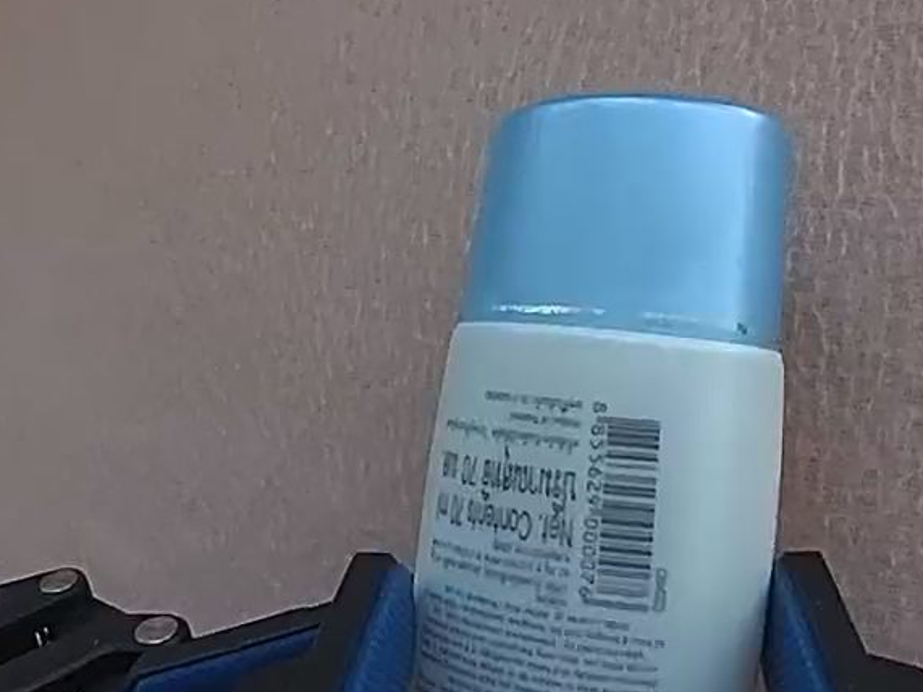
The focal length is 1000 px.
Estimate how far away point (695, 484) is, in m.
0.11
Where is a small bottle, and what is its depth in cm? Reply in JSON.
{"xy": [608, 437], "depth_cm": 11.0}
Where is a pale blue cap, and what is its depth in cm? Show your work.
Position in the image: (618, 210)
Edge pixels: (479, 200), (785, 227)
Size in pixels = √((785 - 479)² + (227 - 200)²) = 307 px
True size ≈ 3.8 cm
Distance from the camera = focal length · true size / size in pixels = 1000 · 3.8 / 307 = 12.4 cm
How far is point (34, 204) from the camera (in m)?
0.27
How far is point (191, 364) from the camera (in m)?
0.21
